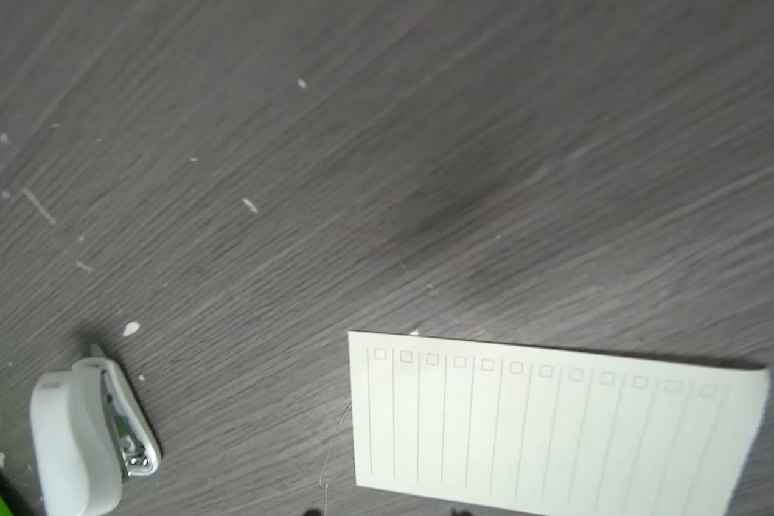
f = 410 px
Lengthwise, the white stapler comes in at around 5.8 cm.
